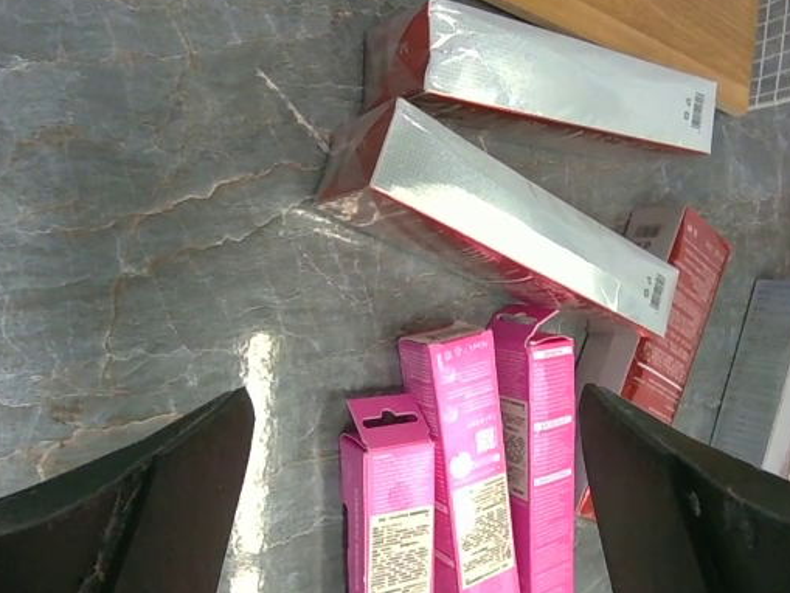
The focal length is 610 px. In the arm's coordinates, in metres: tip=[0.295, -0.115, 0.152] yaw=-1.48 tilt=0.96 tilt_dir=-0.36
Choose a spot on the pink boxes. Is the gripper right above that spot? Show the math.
Pink boxes: at (463, 482)
Where the gripper would land: (249, 354)
Gap right in the picture: about 0.095 m
Gap up in the picture: about -0.066 m
Picture right, in the arm's axes = (cos(yaw), sin(yaw)) = (cos(-1.48), sin(-1.48)) = (0.091, -0.996)
Picture up, in the arm's axes = (-sin(yaw), cos(yaw)) = (0.996, 0.091)
Move = gap right * picture right + gap up * picture up = 0.095 * (0.091, -0.996) + (-0.066) * (0.996, 0.091) = (-0.057, -0.101) m
Target = tip + move = (0.295, -0.115) + (-0.057, -0.101) = (0.238, -0.216) m
Distance to move = sqrt((-0.057)^2 + (-0.101)^2) = 0.116 m
Lined up (within 0.02 m)? 0.116 >= 0.02, so no
